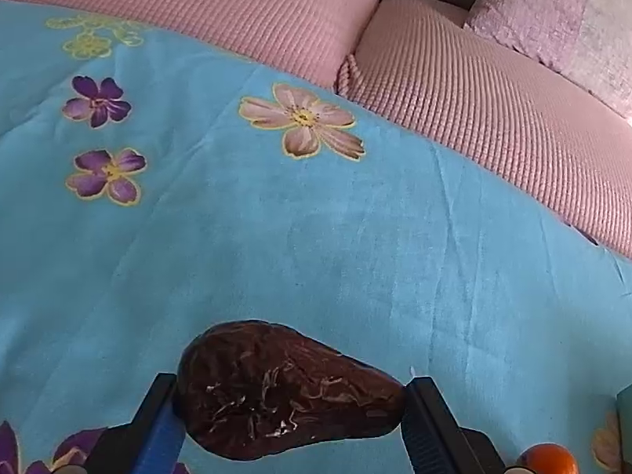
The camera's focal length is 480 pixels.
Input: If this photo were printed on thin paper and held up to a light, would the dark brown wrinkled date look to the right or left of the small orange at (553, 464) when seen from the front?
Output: left
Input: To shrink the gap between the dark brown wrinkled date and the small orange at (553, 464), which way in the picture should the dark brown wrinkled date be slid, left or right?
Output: right
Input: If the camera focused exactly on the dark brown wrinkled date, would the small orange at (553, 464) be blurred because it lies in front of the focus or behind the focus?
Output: behind the focus
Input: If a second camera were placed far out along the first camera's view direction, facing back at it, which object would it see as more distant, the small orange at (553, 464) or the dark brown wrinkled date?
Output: the dark brown wrinkled date
